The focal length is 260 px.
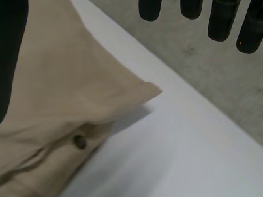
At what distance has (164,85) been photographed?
606 millimetres

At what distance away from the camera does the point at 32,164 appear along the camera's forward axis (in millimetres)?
270

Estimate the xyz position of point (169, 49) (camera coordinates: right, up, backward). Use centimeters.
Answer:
(10.6, 13.6, -71.9)

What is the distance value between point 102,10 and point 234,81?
432mm

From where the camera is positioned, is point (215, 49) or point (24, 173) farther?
point (215, 49)

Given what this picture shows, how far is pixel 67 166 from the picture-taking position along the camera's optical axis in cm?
28.8

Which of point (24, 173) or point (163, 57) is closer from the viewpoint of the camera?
point (24, 173)

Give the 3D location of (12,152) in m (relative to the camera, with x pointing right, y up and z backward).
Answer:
(-0.123, -0.056, -0.268)

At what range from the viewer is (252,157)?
1.909 ft

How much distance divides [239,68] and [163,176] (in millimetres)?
409

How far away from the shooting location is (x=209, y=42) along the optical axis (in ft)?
2.179

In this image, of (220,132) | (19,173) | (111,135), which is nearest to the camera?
(19,173)

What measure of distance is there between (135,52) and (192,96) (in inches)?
7.35

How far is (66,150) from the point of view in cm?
30.0

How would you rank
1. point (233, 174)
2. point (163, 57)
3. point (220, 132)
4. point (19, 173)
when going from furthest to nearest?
1. point (163, 57)
2. point (220, 132)
3. point (233, 174)
4. point (19, 173)

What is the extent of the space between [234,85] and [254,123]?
0.115 meters

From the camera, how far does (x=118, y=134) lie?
381 mm

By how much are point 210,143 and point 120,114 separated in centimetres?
22.3

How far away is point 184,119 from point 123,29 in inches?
14.00

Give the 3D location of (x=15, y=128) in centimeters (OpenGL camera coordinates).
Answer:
(-12.8, -3.4, -28.8)

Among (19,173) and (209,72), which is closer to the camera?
(19,173)

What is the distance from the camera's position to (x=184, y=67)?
712 mm

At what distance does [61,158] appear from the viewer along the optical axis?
11.39 inches
